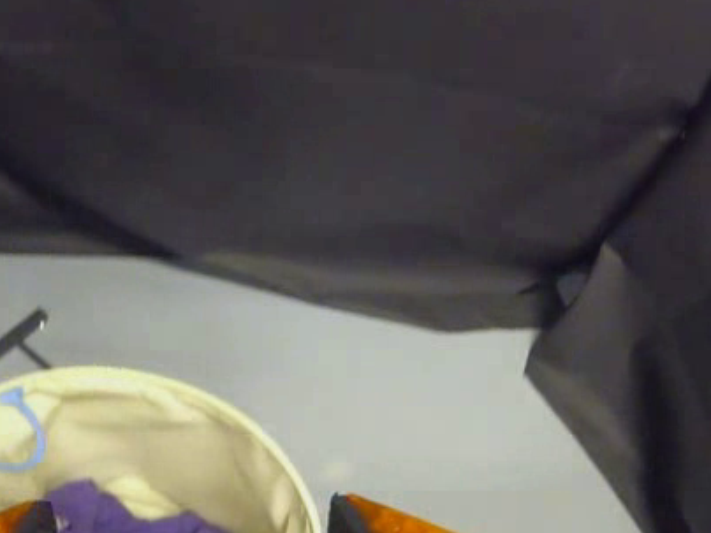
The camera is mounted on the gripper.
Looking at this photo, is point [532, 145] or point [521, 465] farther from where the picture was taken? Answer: point [521, 465]
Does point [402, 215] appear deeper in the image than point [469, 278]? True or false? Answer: false
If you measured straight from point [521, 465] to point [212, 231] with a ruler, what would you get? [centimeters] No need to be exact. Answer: 81 centimetres
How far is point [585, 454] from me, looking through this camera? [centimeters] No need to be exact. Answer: 110 centimetres
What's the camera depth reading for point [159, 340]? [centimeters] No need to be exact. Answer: 104 centimetres
